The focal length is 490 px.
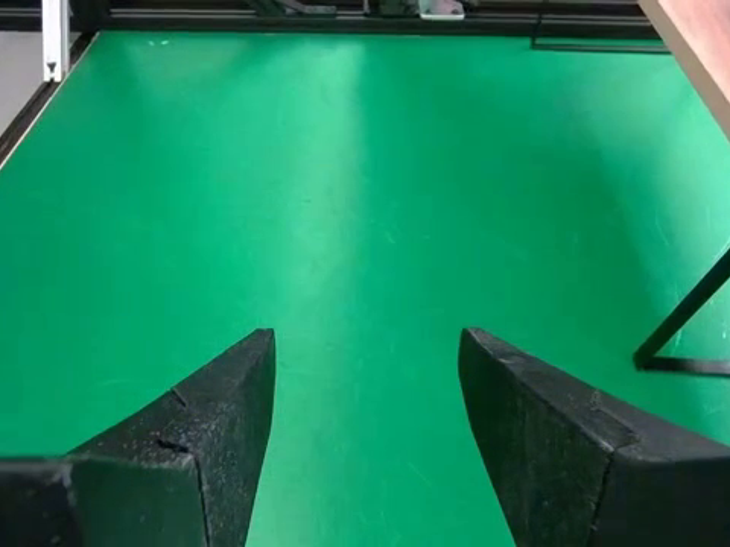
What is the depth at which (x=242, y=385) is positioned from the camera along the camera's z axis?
0.075 meters

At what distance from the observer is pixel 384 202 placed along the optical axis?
0.417 m

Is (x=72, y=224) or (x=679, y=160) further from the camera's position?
(x=679, y=160)

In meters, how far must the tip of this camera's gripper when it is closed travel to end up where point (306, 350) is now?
0.224

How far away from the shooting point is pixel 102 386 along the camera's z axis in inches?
11.97

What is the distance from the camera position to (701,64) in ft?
0.912

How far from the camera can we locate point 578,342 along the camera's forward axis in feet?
1.106

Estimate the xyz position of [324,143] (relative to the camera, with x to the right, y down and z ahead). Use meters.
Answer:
(-0.039, -0.123, 0.467)

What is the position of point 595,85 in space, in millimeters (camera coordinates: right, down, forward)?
(243, -199, 537)

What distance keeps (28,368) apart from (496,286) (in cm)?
32.7

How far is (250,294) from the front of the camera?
1.161 feet

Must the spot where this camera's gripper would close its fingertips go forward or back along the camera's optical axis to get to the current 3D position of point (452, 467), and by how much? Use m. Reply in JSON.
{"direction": "forward", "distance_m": 0.174}

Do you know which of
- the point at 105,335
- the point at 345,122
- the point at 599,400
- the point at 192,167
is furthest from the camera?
the point at 345,122

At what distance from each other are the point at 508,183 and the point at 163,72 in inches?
15.74

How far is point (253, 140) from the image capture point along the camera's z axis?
46.7 cm

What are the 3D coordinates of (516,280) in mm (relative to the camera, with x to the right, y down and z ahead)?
(110, 5, 369)

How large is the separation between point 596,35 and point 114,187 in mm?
572

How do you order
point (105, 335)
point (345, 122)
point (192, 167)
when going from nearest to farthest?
1. point (105, 335)
2. point (192, 167)
3. point (345, 122)

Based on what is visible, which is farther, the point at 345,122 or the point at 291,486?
the point at 345,122

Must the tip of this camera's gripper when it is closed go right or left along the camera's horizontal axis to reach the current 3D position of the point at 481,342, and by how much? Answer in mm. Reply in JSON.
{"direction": "right", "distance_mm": 20}

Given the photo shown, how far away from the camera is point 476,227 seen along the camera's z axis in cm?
40.2

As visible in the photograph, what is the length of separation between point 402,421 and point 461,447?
1.45 inches

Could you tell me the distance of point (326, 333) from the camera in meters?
0.335

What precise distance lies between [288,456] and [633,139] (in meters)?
0.426

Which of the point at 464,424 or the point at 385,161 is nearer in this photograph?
the point at 464,424

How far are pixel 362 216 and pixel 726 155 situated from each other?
339 millimetres

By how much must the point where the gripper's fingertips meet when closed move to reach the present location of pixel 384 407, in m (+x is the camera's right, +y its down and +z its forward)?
(0.008, 0.064, 0.194)
